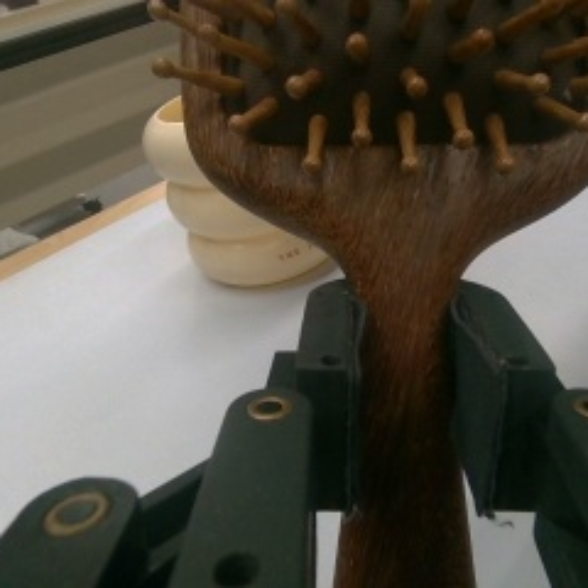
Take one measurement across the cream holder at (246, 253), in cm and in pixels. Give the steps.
True size ~ 10.4 cm
Edge pixels: (145, 135), (280, 281)
Size in the image = sqrt((280 - 145)**2 + (281 - 135)**2) = 199 px
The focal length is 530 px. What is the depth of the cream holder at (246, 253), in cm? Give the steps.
Distance = focal length * true size / size in the image = 530 * 10.4 / 199 = 27.7 cm
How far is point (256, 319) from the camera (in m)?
0.291
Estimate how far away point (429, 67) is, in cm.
7.5
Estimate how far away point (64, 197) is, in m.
1.367
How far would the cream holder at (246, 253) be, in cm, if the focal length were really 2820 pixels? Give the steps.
Distance = focal length * true size / size in the image = 2820 * 10.4 / 199 = 147.4 cm
